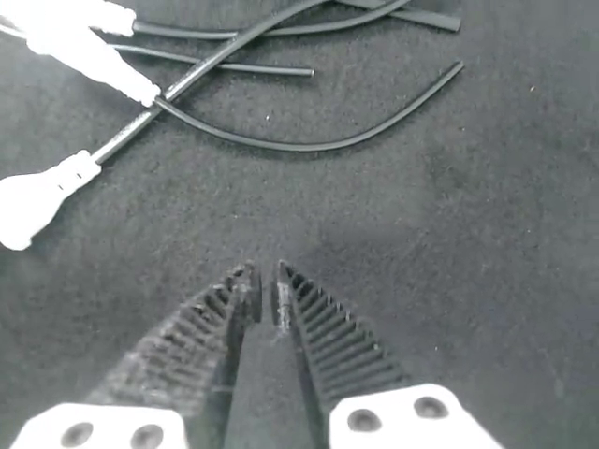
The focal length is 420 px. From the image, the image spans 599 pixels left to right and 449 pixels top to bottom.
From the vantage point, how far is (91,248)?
0.15 m

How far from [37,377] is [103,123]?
94 mm

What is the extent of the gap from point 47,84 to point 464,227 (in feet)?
0.55

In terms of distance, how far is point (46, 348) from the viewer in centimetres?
15.2

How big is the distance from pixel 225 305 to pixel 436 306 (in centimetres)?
9.2

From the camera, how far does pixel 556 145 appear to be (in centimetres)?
17.2

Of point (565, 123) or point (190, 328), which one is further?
point (565, 123)

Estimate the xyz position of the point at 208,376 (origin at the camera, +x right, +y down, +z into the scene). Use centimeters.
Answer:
(-1.7, 3.2, 8.6)

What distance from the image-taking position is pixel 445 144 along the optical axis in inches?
6.61

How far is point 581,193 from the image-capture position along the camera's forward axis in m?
0.17

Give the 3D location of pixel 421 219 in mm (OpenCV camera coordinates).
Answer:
(50, 1, 165)

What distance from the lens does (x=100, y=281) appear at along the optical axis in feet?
0.51

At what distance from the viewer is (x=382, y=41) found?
16.8 centimetres

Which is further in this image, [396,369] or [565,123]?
[565,123]

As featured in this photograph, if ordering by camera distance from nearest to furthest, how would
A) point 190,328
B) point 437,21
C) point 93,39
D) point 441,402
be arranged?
point 441,402 → point 190,328 → point 93,39 → point 437,21

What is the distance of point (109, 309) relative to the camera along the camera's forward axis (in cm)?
15.5

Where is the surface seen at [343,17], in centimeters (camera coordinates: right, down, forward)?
(1.9, -7.9, 16.7)

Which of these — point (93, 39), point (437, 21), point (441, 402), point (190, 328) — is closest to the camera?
point (441, 402)

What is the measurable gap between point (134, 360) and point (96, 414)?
1.6 centimetres

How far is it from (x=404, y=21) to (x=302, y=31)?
0.04 metres

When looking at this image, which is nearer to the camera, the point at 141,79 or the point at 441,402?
the point at 441,402

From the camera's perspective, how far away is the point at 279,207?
16.1 centimetres

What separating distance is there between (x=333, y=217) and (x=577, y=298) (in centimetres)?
10.3
